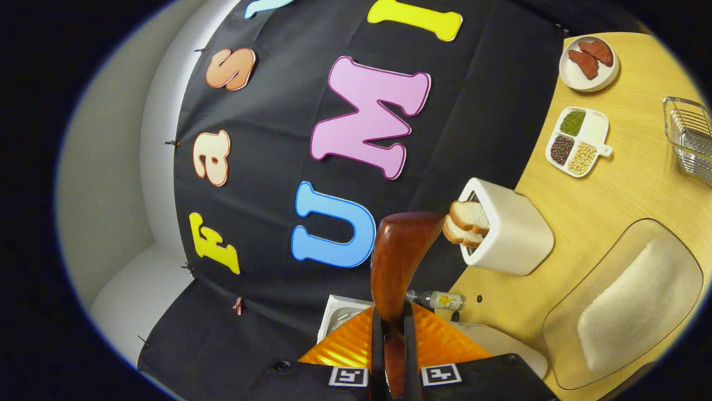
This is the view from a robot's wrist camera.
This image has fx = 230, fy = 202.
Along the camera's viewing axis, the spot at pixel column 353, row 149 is 0.677m out.
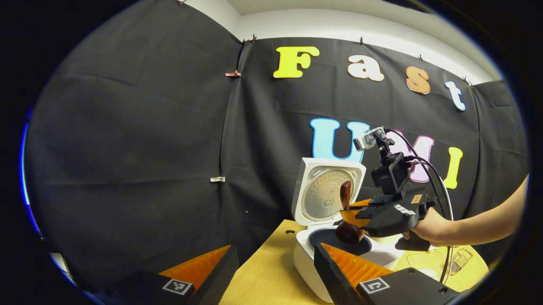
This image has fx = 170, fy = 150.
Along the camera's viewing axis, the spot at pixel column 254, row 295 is 0.281m out.
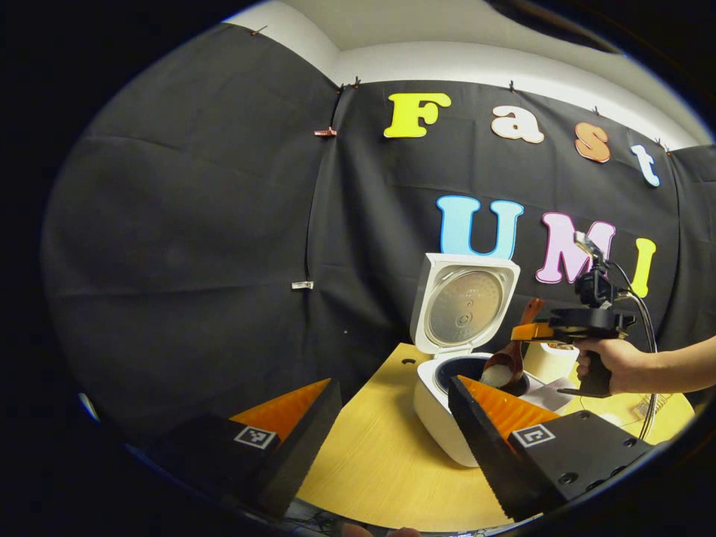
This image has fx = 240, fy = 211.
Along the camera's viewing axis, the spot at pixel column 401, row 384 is 0.584m out.
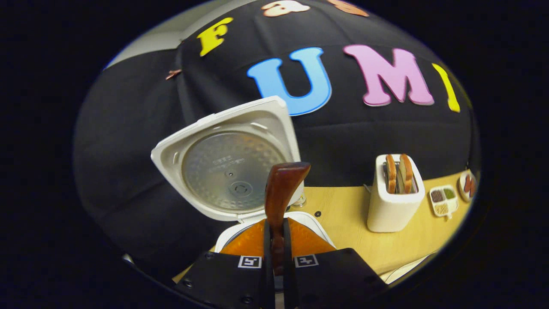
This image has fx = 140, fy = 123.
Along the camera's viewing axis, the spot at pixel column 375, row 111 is 0.391m out.
